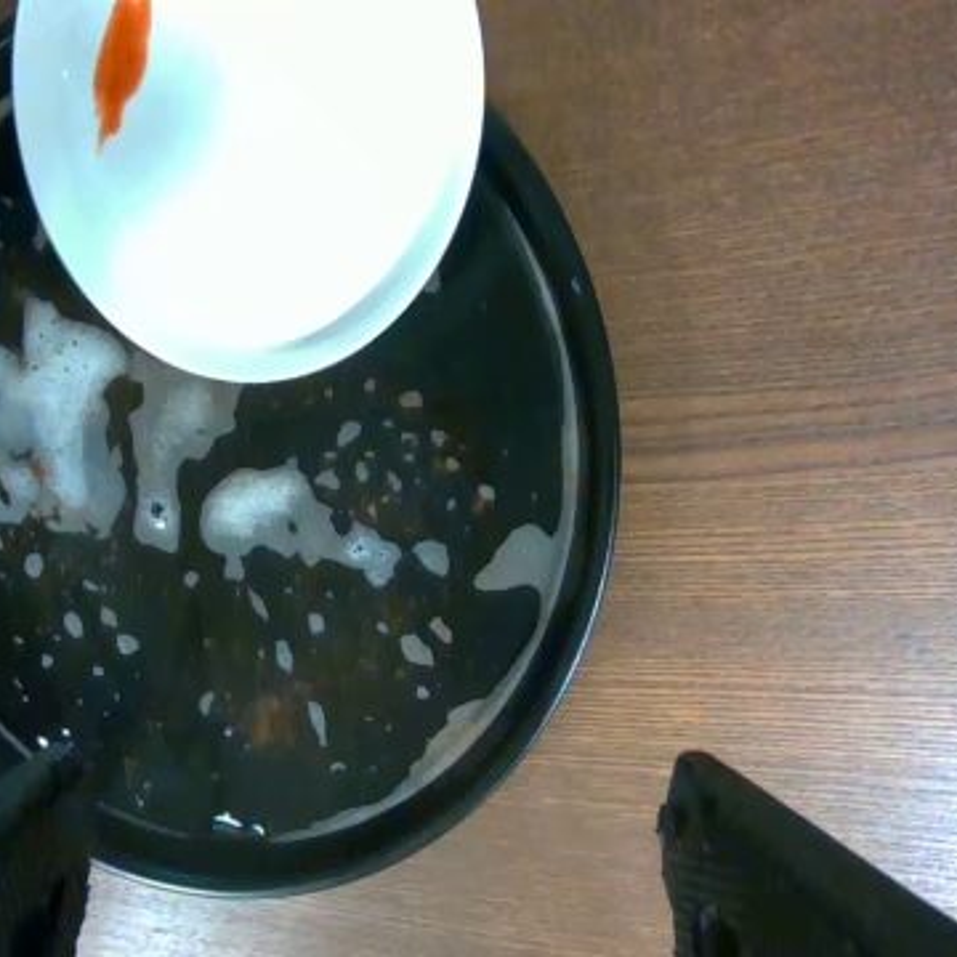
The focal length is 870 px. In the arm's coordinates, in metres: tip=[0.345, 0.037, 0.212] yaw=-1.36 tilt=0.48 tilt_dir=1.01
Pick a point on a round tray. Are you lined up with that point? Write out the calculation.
Round tray: at (596, 455)
Where the gripper would land: (591, 525)
Offset right in the picture: about 0.002 m
Offset up in the picture: about 0.022 m
Picture right, in the arm's axes = (cos(yaw), sin(yaw)) = (cos(-1.36), sin(-1.36)) = (0.209, -0.978)
Picture up, in the arm's axes = (-sin(yaw), cos(yaw)) = (0.978, 0.209)
Move = offset right * picture right + offset up * picture up = 0.002 * (0.209, -0.978) + 0.022 * (0.978, 0.209) = (0.022, 0.003) m
Target = tip + move = (0.345, 0.037) + (0.022, 0.003) = (0.367, 0.040) m
Length of the move = sqrt(0.022^2 + 0.003^2) = 0.022 m
Lined up (within 0.02 m)? 0.022 >= 0.02, so no
